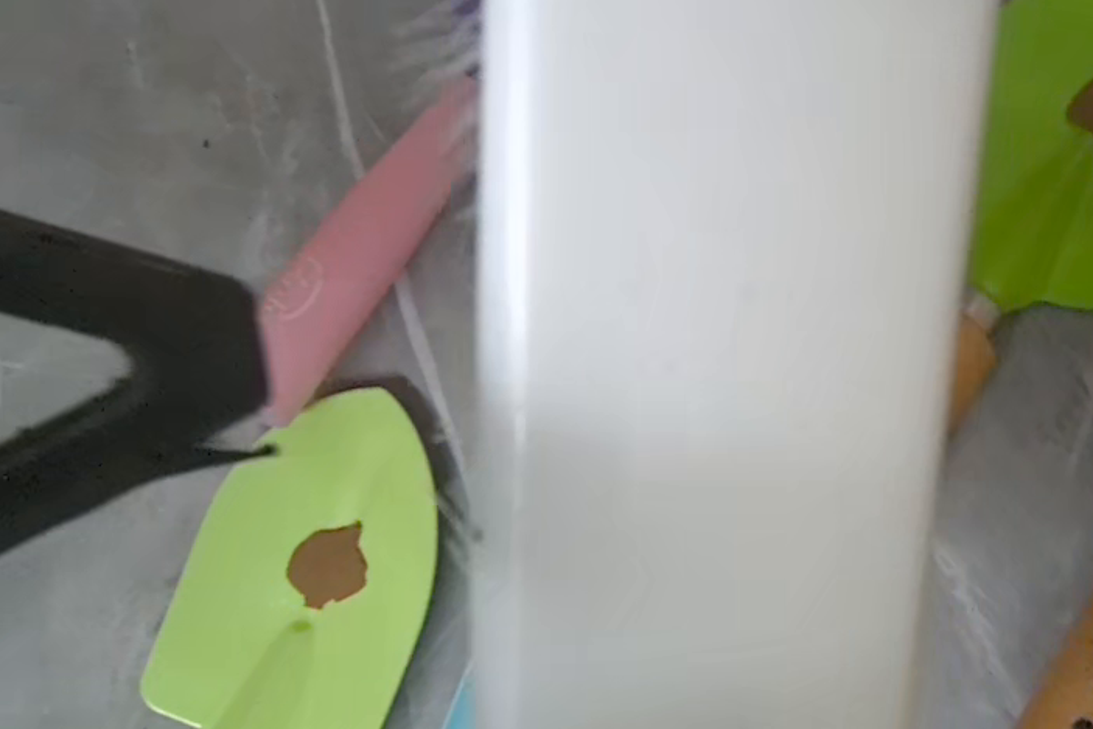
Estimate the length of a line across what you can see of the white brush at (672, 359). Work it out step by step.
Physical size ≈ 3.0 cm
Endpoints: (477, 350), (946, 374)
Size in pixels = sqrt((946 - 477)^2 + (374 - 350)^2) = 470 px
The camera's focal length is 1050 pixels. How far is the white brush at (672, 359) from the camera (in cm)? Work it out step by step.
Depth = focal length * physical size / size in pixels = 1050 * 3.0 / 470 = 6.7 cm
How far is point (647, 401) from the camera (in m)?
0.066
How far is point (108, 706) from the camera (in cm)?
29.3
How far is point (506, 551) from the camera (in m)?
0.068
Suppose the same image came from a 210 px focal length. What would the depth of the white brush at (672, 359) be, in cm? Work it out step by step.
Depth = focal length * physical size / size in pixels = 210 * 3.0 / 470 = 1.3 cm
